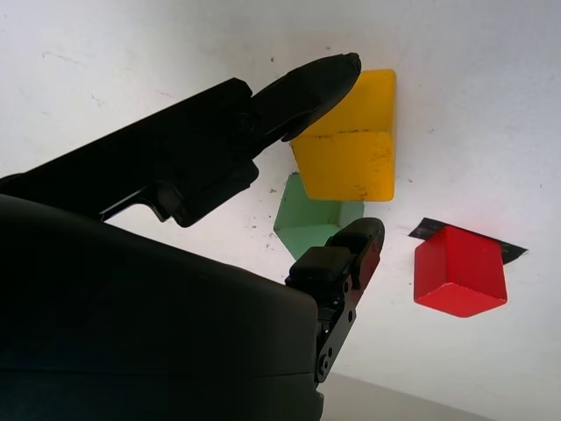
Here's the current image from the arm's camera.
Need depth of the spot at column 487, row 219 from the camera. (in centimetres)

about 24.7 centimetres

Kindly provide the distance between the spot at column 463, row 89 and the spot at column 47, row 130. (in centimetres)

about 31.3 centimetres

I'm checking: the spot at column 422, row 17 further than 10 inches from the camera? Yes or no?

no

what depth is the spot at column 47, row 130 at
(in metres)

about 0.288 metres

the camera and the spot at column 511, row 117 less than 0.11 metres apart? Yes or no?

no

